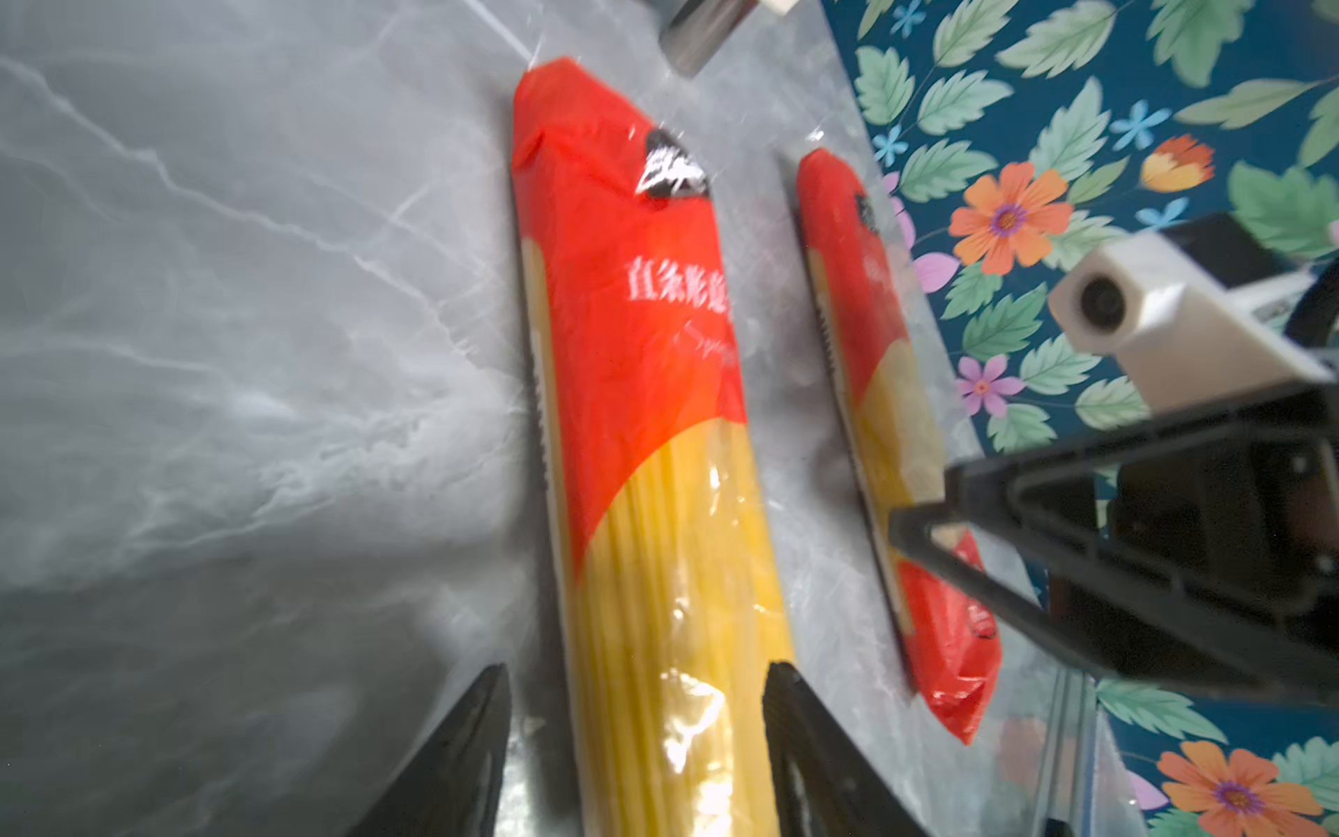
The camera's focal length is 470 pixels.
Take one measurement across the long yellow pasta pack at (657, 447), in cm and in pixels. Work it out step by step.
Real size ≈ 5.7 cm
Edges: (547, 460), (748, 438)
Size in pixels = sqrt((748 - 547)^2 + (460 - 438)^2) = 202 px
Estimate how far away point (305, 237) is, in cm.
11.0
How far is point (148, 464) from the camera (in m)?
0.085
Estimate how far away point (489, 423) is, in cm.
12.8
